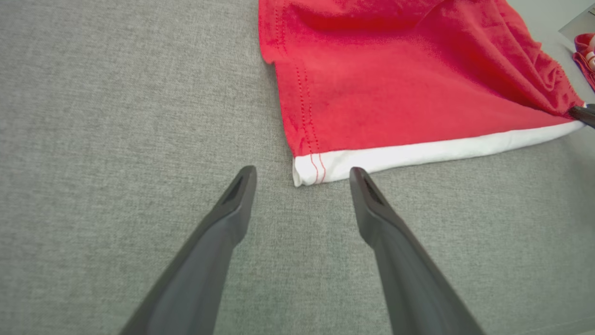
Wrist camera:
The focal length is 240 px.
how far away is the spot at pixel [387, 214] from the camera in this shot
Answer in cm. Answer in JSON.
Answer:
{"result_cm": 7.7}
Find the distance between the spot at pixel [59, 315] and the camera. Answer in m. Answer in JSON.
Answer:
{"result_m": 0.094}
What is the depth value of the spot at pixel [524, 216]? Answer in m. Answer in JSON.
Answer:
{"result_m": 0.175}
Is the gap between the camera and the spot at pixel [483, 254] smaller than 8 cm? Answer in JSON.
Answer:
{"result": false}
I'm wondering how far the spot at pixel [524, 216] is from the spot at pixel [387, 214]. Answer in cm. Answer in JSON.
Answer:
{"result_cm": 17.8}
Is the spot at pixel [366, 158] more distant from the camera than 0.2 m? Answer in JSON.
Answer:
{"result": false}
